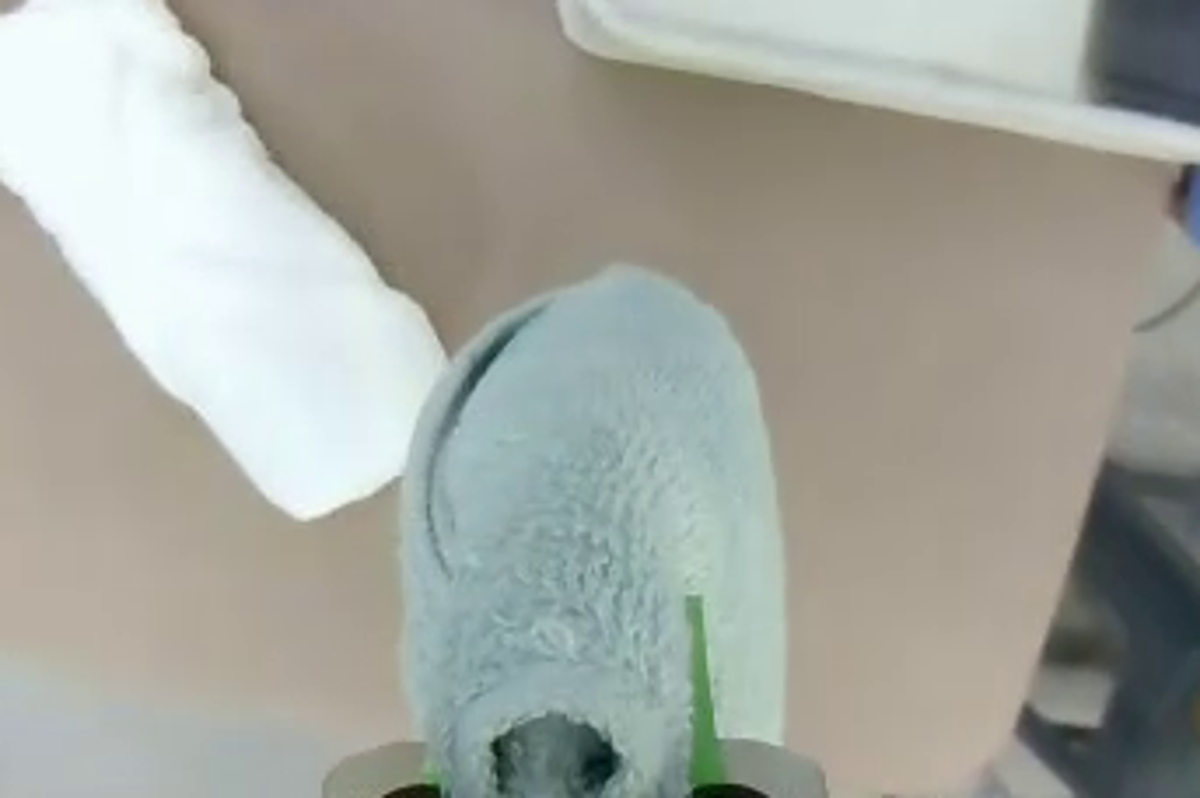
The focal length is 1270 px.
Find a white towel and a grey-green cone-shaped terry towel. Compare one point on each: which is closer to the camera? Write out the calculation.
White towel: pixel (239, 292), depth ≈ 41.0 cm
Grey-green cone-shaped terry towel: pixel (589, 474), depth ≈ 14.6 cm
Comparison: 14.6 < 41.0
Answer: grey-green cone-shaped terry towel
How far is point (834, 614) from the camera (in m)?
0.517
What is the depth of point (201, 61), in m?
0.424
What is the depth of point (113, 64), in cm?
39.7
